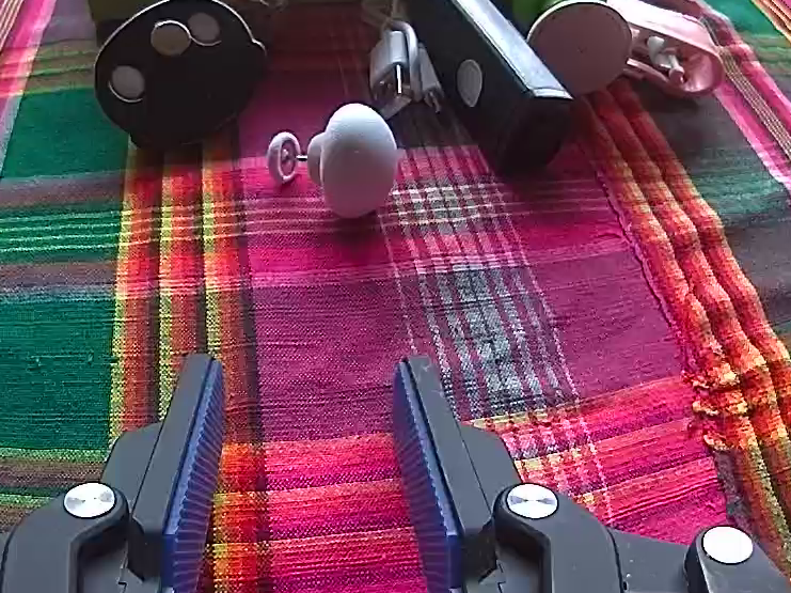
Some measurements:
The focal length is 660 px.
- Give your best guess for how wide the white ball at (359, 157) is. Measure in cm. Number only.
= 2.1
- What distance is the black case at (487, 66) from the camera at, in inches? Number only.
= 6.5
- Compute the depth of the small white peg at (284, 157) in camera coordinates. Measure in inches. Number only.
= 6.5
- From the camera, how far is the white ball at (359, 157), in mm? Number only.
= 144
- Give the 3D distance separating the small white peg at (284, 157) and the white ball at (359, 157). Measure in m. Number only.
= 0.027
